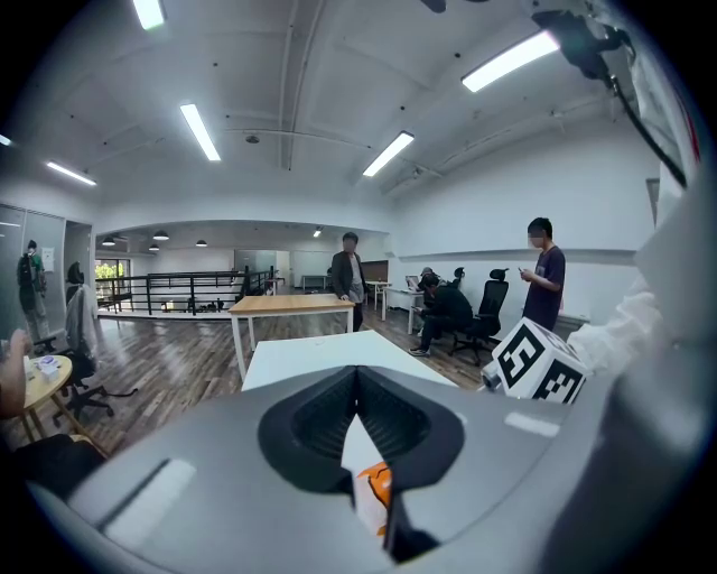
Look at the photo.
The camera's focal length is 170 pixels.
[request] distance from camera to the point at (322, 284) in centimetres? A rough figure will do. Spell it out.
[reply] Four hundred sixty-eight centimetres.
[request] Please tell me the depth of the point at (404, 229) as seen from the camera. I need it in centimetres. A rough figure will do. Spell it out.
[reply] Three hundred fifty-six centimetres.
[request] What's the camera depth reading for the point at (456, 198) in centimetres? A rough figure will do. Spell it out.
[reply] Two hundred thirty-six centimetres.
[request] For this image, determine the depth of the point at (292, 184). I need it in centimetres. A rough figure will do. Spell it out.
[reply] Two hundred ninety-seven centimetres.
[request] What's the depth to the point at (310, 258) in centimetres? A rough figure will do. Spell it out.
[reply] Four hundred fifty-seven centimetres.
